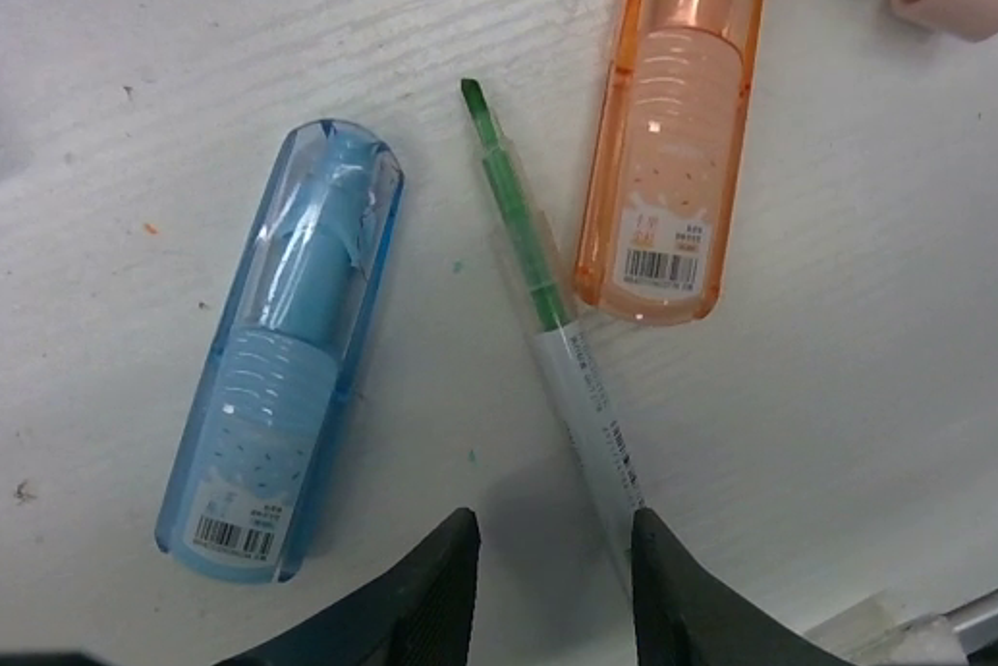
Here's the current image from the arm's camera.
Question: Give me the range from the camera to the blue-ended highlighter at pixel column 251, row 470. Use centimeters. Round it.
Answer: It's about 13 cm away.

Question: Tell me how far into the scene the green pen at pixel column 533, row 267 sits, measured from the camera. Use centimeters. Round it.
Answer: Depth: 14 cm.

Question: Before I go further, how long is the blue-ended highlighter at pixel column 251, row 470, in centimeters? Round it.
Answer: Roughly 8 cm at its longest.

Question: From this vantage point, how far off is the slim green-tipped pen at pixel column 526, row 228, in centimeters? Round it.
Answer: Approximately 14 cm.

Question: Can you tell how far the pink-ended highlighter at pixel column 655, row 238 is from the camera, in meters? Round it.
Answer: Somewhere near 0.13 m.

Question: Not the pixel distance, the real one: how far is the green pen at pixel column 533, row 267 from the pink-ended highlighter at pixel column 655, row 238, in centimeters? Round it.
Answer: About 2 cm.

